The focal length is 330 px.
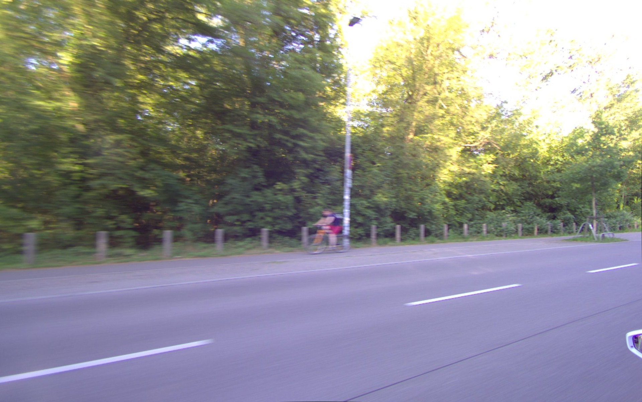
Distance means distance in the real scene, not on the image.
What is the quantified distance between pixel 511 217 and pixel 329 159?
12321 millimetres

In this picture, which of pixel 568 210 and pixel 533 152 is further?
pixel 533 152

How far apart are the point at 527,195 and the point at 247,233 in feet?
73.1

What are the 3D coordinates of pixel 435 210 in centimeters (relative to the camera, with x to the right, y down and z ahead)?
(584, 37, 1723)

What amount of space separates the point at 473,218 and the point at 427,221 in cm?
402

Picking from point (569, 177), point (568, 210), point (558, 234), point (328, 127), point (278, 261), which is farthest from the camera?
point (568, 210)

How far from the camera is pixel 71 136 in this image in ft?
36.1

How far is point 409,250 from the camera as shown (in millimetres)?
11285

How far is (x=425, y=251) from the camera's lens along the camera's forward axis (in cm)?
1100

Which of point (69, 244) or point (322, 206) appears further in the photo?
point (322, 206)

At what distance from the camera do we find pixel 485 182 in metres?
18.6

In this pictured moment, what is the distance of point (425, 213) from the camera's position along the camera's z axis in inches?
652

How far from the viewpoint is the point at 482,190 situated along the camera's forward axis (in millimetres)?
19582

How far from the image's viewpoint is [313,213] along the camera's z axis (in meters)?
13.3

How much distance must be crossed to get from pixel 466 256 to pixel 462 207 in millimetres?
9295

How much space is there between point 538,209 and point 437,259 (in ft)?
63.0

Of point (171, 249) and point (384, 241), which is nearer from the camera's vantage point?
point (171, 249)

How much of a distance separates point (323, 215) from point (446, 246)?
5426 mm

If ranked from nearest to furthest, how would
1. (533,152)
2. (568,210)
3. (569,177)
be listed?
(569,177) < (568,210) < (533,152)

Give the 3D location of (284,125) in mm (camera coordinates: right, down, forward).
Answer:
(-1455, -2785, 12258)

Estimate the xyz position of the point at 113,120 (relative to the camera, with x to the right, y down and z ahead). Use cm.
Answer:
(-691, -262, 1085)

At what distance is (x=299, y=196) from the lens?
15.7 meters

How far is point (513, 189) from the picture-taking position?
2217 cm
